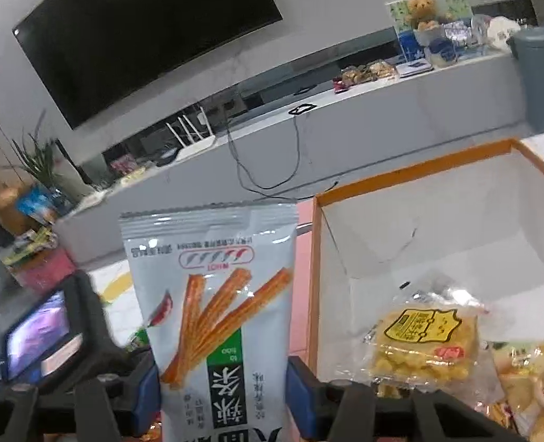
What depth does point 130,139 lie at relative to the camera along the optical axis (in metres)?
1.955

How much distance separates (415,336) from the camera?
0.260 m

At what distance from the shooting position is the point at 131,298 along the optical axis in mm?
612

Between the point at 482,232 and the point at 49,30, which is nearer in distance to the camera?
the point at 482,232

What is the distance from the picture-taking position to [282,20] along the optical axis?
1569 millimetres

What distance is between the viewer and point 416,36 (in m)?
1.465

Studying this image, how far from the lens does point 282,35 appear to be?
160.6cm

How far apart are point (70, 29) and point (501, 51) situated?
1.886 metres

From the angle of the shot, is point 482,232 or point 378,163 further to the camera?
point 378,163

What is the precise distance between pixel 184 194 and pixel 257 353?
1713 millimetres

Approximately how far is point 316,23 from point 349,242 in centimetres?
147.4

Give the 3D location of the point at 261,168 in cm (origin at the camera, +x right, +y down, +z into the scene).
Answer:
(-4.3, -22.2, 167.4)

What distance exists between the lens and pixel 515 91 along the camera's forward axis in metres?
1.326

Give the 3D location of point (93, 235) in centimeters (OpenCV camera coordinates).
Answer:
(-94.7, 6.3, 195.9)

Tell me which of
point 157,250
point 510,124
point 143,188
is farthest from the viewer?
point 143,188

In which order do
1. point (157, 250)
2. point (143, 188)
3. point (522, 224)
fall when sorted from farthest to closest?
point (143, 188), point (522, 224), point (157, 250)

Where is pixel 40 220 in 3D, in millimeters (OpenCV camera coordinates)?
(-1311, -34, 1981)

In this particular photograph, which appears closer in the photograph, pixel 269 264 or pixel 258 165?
pixel 269 264

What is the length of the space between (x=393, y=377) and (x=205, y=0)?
5.383 feet

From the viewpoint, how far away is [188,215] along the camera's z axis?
11.3 centimetres

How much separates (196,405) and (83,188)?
2.192 m

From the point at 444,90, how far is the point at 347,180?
55.9 cm

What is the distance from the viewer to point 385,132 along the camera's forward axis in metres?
1.521
